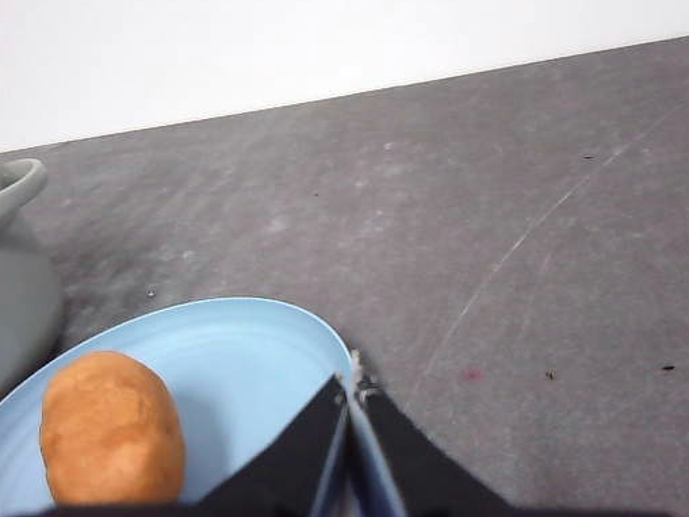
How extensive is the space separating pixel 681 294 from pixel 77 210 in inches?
21.89

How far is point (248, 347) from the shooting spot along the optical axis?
1.178 ft

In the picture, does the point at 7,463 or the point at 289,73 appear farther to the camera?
the point at 289,73

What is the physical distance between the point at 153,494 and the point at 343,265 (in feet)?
0.719

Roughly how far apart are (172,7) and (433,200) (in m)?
0.486

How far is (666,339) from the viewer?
301mm

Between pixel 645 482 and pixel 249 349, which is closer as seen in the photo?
pixel 645 482

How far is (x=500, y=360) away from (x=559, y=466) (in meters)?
0.070

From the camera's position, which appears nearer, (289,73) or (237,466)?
(237,466)

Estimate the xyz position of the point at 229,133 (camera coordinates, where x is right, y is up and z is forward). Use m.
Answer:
(-0.141, 0.154, 0.754)

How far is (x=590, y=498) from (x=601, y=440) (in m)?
0.030

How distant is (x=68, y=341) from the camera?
0.421 meters

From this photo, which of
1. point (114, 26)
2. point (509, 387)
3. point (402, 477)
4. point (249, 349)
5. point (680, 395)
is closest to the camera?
point (402, 477)

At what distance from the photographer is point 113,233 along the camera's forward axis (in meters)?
0.568

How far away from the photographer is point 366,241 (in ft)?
1.487

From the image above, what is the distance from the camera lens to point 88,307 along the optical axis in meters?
0.459

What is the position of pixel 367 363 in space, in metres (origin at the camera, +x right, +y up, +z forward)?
(0.013, -0.058, 0.337)

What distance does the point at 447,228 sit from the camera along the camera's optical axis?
44.2 centimetres

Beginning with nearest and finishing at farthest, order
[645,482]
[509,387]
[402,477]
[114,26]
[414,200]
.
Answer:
1. [402,477]
2. [645,482]
3. [509,387]
4. [414,200]
5. [114,26]

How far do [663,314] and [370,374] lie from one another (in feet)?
0.511

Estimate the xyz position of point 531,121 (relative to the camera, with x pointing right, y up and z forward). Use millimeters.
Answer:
(176, 130, 578)

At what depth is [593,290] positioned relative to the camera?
13.63 inches

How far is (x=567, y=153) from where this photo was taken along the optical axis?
1.643ft
